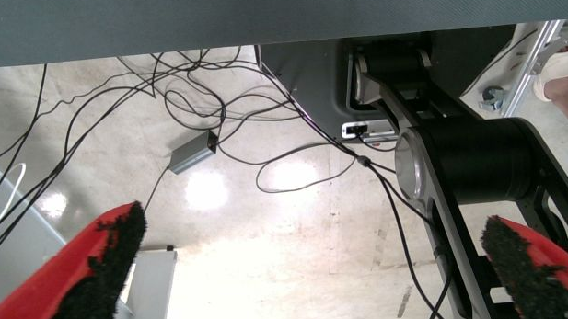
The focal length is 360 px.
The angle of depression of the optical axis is 45 degrees.
